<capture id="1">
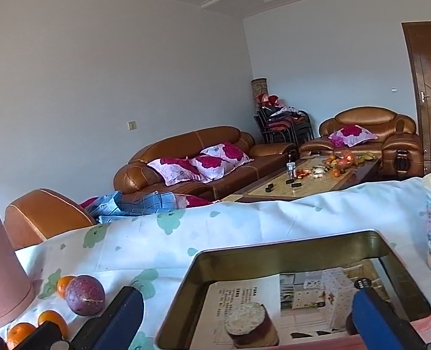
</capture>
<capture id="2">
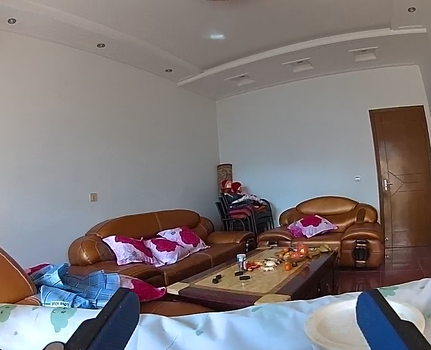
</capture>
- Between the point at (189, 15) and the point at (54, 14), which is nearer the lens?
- the point at (54, 14)
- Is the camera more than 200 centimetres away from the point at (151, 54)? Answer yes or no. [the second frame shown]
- yes
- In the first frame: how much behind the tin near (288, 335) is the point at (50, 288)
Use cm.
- ~16.2 centimetres
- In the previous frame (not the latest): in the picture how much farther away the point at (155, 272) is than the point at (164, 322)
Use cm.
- ~15.2 centimetres
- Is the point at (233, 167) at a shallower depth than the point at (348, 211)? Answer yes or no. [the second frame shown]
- no
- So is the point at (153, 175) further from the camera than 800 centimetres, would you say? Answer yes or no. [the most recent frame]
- no
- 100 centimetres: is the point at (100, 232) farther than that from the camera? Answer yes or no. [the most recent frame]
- yes
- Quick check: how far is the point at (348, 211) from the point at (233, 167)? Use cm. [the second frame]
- ~213.5 centimetres
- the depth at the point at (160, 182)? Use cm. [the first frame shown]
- ~255.2 centimetres
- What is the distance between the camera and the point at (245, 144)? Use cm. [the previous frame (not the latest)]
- ~372.8 centimetres
